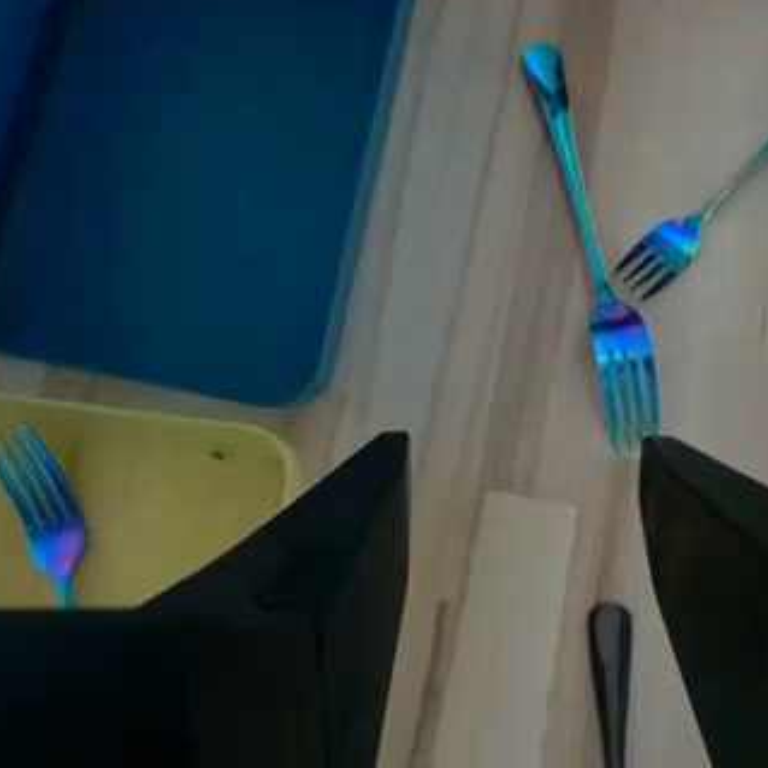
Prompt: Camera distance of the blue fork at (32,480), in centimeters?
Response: 34 centimeters

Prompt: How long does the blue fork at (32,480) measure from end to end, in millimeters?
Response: 68 millimeters

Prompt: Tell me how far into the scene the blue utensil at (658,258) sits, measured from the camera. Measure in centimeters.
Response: 37 centimeters

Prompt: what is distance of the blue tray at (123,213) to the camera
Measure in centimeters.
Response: 37 centimeters

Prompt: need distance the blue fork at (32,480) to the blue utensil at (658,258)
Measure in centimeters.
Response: 30 centimeters

